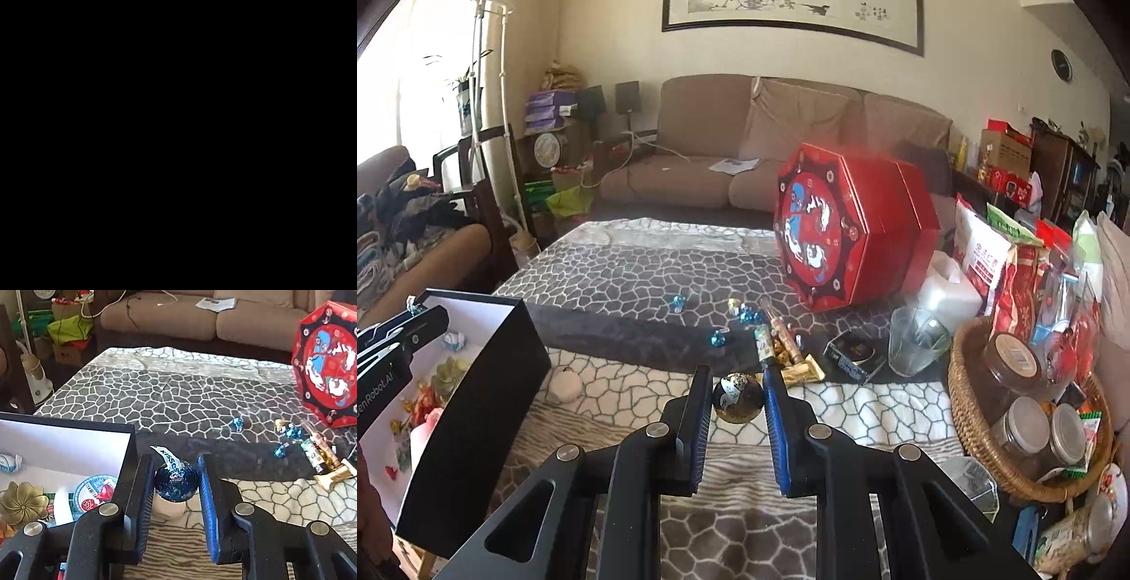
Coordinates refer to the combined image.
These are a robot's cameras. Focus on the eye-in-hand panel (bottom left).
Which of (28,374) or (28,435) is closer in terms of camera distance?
(28,435)

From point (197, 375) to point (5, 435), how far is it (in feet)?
1.56

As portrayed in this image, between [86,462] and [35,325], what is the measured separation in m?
1.54

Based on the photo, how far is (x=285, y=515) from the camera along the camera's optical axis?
33.1cm

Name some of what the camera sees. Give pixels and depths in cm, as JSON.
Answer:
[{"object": "blue foil chocolate", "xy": [176, 483], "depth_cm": 10.7}, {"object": "red octagonal gift tin", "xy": [346, 366], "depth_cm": 39.4}, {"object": "black box", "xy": [132, 447], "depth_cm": 29.5}]

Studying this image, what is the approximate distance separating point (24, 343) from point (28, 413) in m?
0.53

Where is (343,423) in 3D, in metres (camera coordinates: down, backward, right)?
(-0.013, -0.436, 0.344)

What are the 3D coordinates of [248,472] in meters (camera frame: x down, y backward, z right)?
(0.064, -0.398, 0.115)

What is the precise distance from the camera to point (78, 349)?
136.7 centimetres

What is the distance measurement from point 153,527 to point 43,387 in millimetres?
1205

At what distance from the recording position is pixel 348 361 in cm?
38.6

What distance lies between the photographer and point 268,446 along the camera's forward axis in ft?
1.45

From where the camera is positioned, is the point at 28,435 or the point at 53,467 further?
the point at 53,467

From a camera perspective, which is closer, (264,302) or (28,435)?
(28,435)

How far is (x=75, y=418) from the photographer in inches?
19.33

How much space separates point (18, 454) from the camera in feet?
1.18

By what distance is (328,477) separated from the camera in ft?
1.21

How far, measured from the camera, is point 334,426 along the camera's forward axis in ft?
1.52
